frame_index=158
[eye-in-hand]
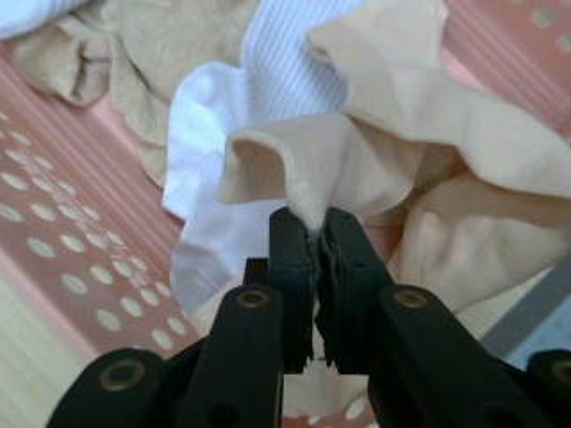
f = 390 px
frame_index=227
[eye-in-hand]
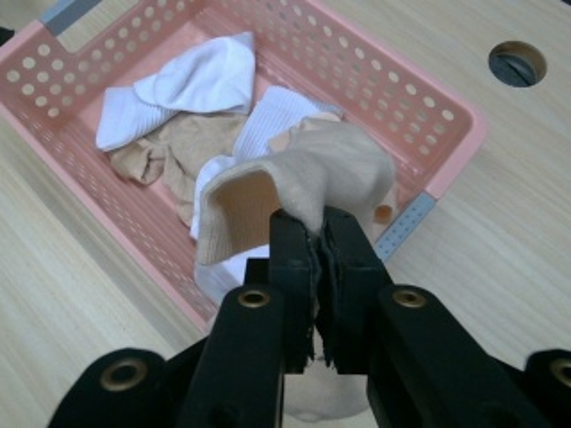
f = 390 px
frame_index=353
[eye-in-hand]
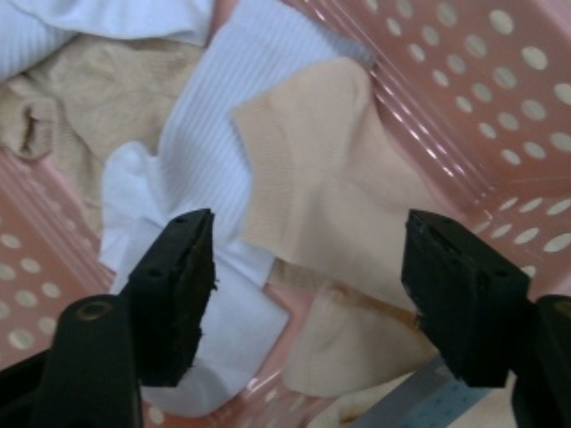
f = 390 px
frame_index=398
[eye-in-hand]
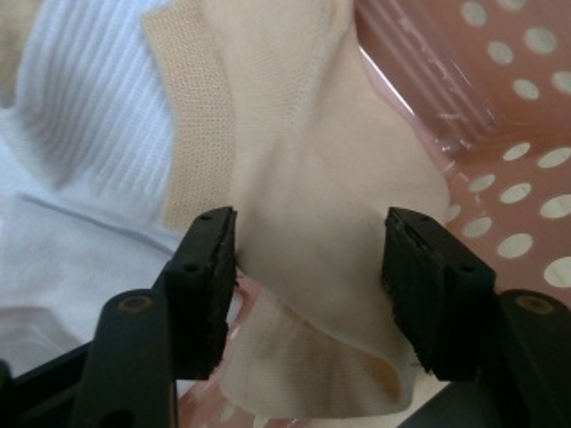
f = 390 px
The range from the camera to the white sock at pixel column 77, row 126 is 4.2 inches.
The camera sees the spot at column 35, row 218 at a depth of 4.6 inches.
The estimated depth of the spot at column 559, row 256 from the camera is 3.7 inches.
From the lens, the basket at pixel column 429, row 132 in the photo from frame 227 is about 11.2 inches away.
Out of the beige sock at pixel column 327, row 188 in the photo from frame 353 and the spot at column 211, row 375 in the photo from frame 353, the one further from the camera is the spot at column 211, row 375 in the photo from frame 353.
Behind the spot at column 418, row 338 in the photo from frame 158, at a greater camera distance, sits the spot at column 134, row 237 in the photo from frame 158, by 4.4 inches.
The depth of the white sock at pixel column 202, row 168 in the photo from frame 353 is 6.7 inches.
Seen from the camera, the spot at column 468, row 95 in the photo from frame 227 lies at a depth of 13.4 inches.
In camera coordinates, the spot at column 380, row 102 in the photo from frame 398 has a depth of 4.8 inches.
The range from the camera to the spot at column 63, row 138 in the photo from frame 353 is 6.9 inches.
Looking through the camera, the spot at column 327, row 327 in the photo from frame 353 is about 6.1 inches away.
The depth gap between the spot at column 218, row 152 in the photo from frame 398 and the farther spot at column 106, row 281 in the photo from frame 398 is 1.3 inches.
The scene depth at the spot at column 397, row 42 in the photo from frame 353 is 6.8 inches.
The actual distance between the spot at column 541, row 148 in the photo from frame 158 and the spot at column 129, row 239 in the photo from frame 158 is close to 6.1 inches.
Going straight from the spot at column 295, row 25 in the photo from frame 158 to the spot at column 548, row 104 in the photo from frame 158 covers 4.9 inches.
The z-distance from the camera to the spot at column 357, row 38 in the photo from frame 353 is 7.3 inches.
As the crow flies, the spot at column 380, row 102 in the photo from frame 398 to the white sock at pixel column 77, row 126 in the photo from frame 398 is 3.5 inches.
